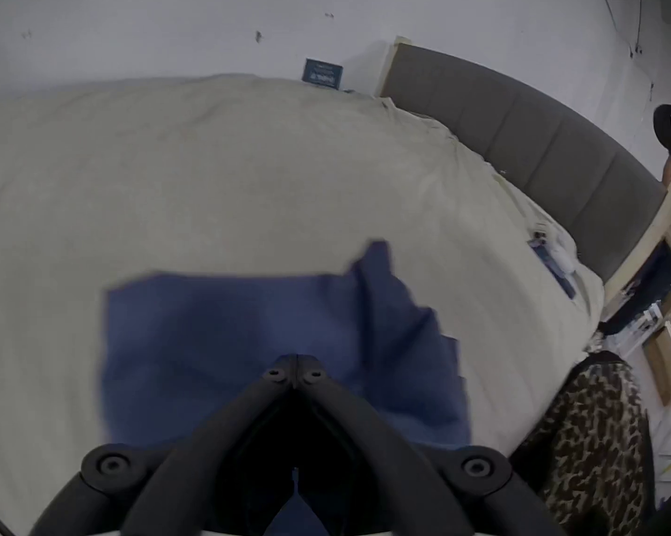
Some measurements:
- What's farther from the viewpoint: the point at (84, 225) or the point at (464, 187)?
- The point at (464, 187)
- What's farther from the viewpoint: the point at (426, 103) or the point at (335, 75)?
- The point at (335, 75)
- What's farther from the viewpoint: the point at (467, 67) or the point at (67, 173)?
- The point at (467, 67)
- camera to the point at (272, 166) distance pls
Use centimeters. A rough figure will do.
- 33 cm
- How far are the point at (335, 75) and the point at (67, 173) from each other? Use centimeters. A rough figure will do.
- 113 cm
